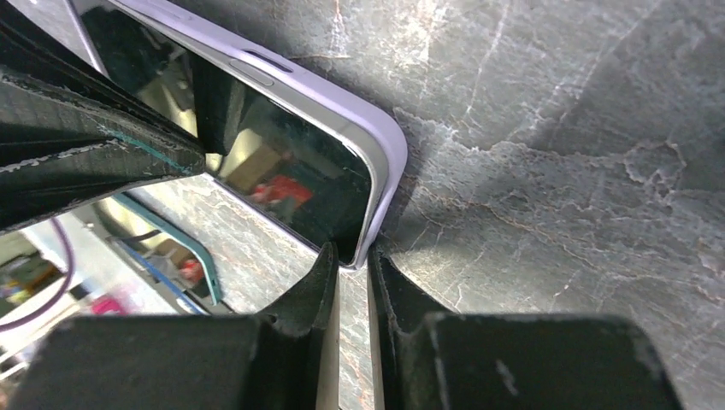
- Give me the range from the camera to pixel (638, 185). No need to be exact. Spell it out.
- eighty-five millimetres
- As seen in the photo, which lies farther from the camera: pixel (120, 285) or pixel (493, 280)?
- pixel (120, 285)
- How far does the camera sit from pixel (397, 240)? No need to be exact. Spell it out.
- one hundred forty-two millimetres
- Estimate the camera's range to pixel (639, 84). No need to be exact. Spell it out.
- seventy-five millimetres
